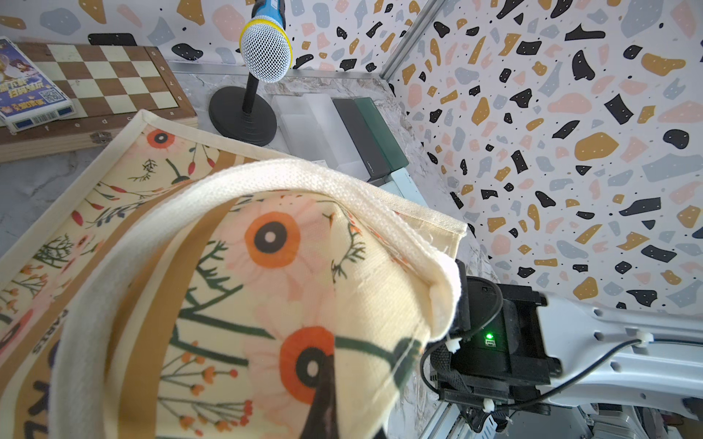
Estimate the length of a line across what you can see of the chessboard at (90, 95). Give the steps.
True size ≈ 13.1 cm
Opposite edges: (82, 44), (99, 144)
Apparent size = √((99 − 82)² + (144 − 44)²) = 101 px
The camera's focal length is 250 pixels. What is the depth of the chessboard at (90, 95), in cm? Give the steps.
Distance = focal length × true size ÷ apparent size = 250 × 13.1 ÷ 101 = 32.4 cm
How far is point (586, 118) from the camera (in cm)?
53.7
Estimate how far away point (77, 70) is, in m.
0.311
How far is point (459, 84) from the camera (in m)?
0.667
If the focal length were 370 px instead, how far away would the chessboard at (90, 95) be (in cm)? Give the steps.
Distance = focal length × true size ÷ apparent size = 370 × 13.1 ÷ 101 = 48.0 cm
